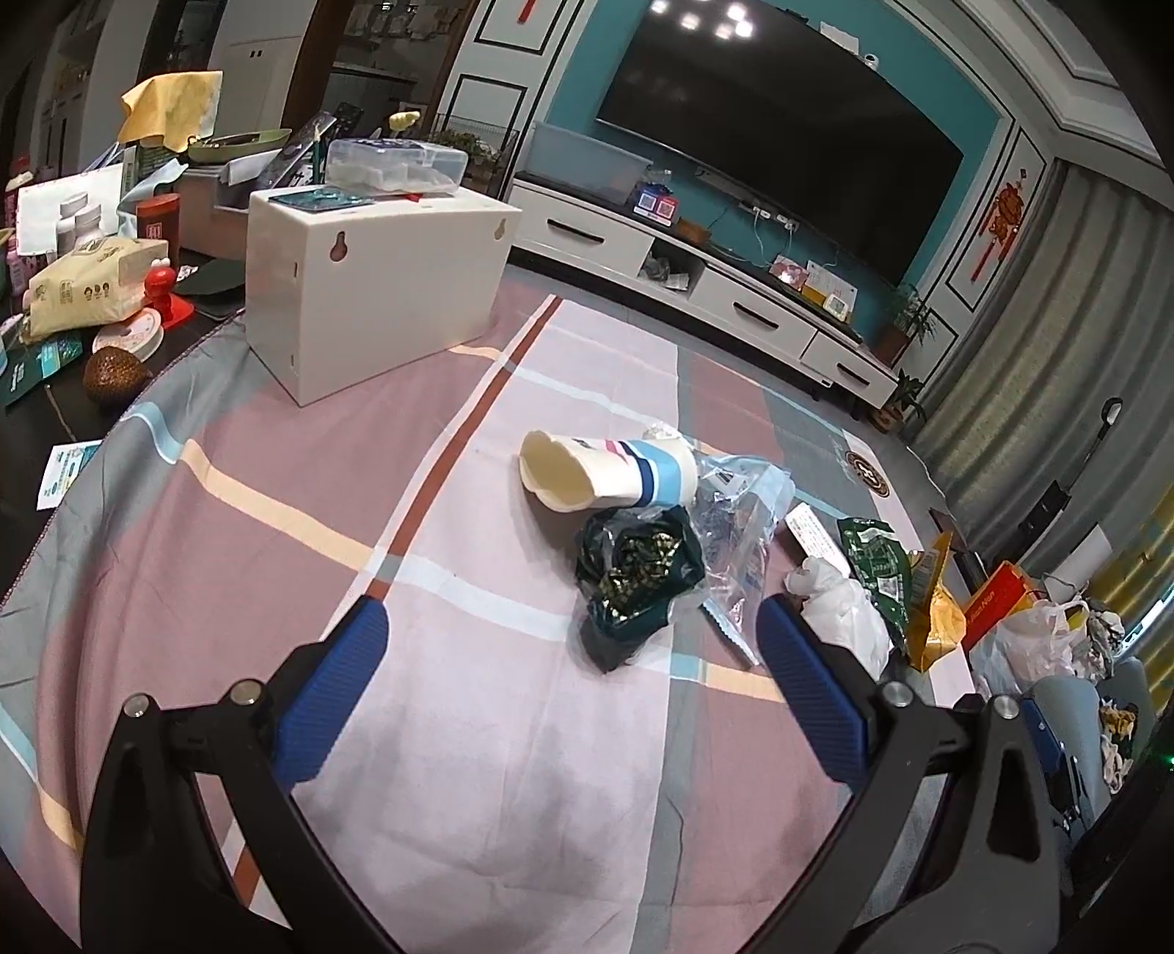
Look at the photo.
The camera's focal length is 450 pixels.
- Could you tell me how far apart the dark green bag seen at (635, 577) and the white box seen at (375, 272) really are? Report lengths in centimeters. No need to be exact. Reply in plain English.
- The real-world distance between the dark green bag seen at (635, 577) and the white box seen at (375, 272) is approximately 22 cm.
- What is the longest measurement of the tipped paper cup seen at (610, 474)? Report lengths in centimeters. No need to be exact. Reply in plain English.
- At full length, the tipped paper cup seen at (610, 474) measures close to 10 cm.
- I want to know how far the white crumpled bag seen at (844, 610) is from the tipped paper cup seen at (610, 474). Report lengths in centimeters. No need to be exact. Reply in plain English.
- Measured in 3D, the distance from the white crumpled bag seen at (844, 610) to the tipped paper cup seen at (610, 474) is 15 cm.
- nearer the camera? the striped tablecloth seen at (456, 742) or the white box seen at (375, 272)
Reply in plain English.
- Checking the striped tablecloth seen at (456, 742) against the white box seen at (375, 272), the one with less depth is the striped tablecloth.
